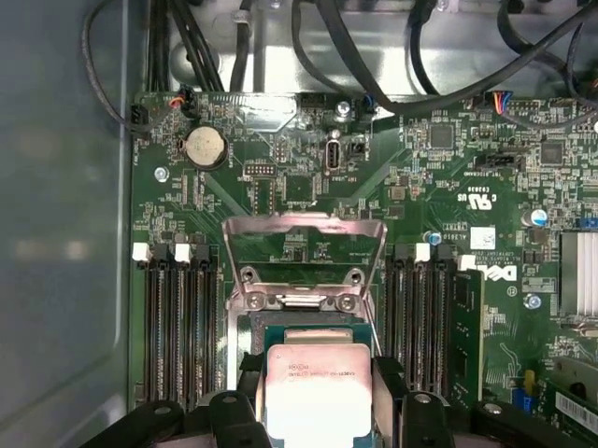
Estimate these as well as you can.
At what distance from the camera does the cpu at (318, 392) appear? approximately 14.4 centimetres
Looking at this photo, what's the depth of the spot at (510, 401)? approximately 19.3 centimetres
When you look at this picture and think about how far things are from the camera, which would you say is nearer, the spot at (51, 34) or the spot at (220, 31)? the spot at (51, 34)
